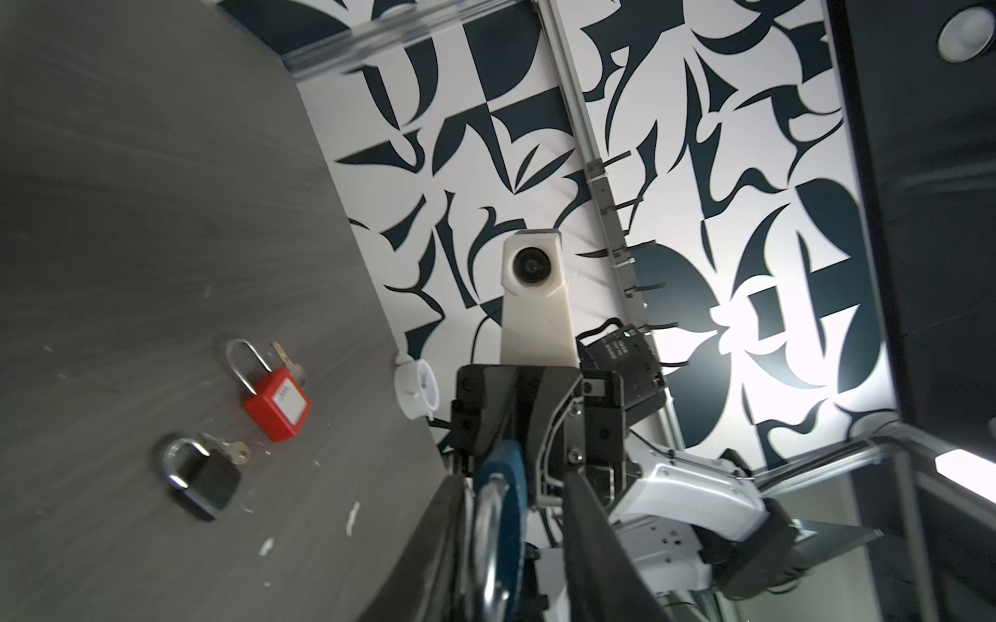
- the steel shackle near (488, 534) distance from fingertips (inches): 0.7
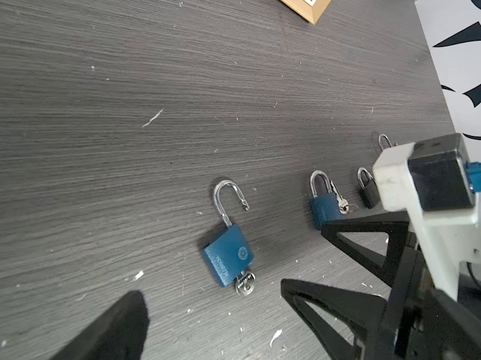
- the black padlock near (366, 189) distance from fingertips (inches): 12.4
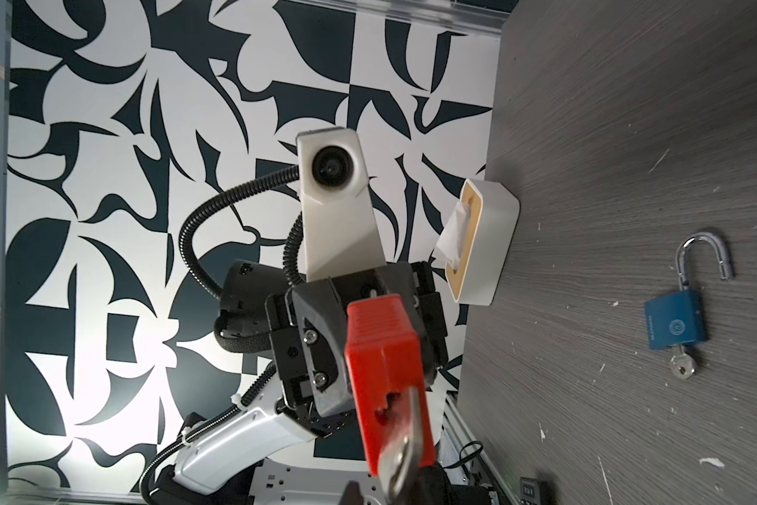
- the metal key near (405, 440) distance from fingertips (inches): 0.7
